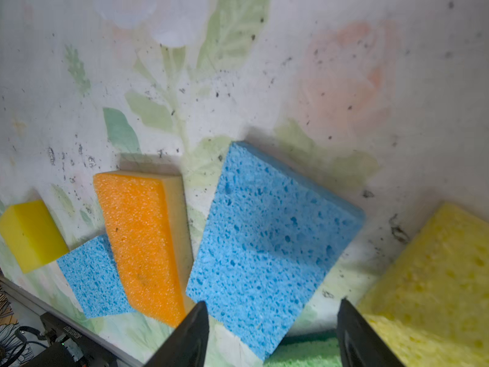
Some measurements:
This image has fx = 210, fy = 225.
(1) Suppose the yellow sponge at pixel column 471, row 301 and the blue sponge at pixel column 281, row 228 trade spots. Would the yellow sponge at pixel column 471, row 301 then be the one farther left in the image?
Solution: yes
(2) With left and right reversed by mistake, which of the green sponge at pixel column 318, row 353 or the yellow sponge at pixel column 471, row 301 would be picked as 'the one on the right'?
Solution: the green sponge
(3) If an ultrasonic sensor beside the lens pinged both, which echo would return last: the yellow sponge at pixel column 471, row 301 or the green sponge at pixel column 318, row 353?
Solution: the green sponge
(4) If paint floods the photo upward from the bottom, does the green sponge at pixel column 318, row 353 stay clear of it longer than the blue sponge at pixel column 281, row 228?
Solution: no
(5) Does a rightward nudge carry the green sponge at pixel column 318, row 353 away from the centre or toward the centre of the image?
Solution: away from the centre
